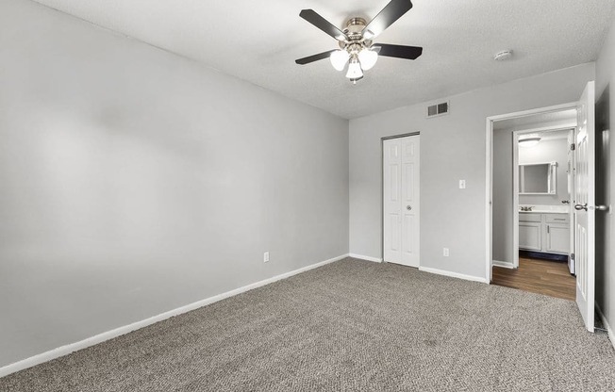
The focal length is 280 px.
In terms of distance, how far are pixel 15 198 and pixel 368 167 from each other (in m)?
4.14

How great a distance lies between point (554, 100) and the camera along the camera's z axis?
119 inches

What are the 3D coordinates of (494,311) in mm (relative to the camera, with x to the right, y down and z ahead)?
(1803, 1113, 2656)

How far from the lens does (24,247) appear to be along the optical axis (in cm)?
187

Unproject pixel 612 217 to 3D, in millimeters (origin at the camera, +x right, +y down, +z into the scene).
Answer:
(2323, 162, 2100)

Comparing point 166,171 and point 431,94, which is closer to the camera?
point 166,171

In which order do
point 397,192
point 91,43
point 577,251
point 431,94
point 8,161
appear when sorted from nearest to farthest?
point 8,161, point 91,43, point 577,251, point 431,94, point 397,192

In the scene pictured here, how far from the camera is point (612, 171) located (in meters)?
2.10

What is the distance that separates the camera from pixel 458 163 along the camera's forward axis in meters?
3.71

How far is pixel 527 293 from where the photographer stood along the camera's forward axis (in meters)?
3.12

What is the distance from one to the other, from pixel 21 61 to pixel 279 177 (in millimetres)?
2483

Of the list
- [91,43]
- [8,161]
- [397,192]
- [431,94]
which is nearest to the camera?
[8,161]

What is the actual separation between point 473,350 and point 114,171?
309 centimetres

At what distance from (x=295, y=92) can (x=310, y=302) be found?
259 centimetres

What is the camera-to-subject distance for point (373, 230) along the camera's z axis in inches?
182

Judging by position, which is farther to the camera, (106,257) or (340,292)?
(340,292)

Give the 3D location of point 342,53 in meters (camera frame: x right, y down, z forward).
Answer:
(0.26, -1.05, 2.04)

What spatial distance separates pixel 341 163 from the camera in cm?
476

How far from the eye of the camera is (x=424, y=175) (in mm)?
4043

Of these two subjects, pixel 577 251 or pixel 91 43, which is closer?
pixel 91 43

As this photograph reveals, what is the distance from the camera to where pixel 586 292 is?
2311mm

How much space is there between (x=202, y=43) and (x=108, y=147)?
1.19 meters

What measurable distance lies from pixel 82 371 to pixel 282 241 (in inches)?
90.3
